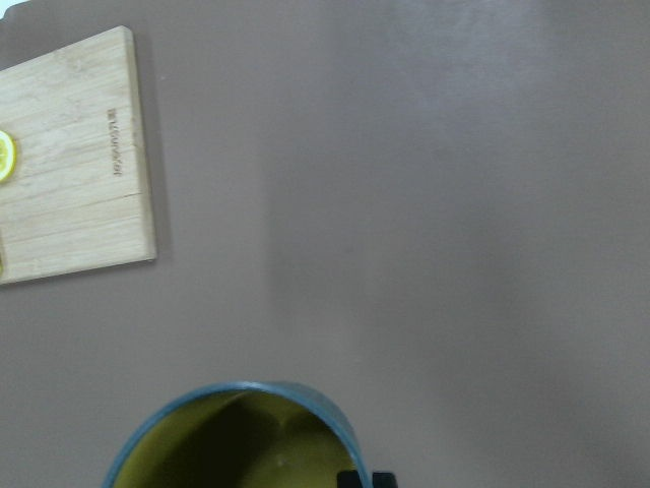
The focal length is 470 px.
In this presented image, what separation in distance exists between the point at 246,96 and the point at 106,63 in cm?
16.1

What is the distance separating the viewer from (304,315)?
1.376 ft

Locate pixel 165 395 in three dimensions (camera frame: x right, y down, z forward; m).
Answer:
(-0.159, 0.152, 0.464)

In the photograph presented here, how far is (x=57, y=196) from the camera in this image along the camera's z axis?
1.631ft

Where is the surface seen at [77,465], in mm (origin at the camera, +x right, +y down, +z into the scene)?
(-262, 235, 494)

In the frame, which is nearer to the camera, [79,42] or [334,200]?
[334,200]

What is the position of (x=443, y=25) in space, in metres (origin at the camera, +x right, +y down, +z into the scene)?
(0.097, -0.179, 0.388)

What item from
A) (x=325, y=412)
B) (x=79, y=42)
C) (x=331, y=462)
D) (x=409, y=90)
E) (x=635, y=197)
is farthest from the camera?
(x=79, y=42)

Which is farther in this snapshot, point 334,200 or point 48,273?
point 48,273

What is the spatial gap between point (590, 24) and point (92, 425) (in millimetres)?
584

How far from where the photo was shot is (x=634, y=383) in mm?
333

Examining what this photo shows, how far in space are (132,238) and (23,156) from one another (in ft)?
0.572

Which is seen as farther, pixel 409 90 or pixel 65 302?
pixel 65 302

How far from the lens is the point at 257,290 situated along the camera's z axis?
43.6 centimetres

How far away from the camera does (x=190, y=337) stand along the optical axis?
0.458 meters

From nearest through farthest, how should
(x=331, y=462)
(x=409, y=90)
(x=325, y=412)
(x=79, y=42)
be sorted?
(x=325, y=412), (x=331, y=462), (x=409, y=90), (x=79, y=42)

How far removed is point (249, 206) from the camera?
0.441m

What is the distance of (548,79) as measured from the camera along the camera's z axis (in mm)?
359

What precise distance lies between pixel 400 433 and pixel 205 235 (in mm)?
252

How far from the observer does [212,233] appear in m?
0.454

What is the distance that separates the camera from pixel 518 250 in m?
0.362

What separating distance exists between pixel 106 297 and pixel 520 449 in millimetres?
414

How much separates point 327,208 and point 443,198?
10.0 centimetres
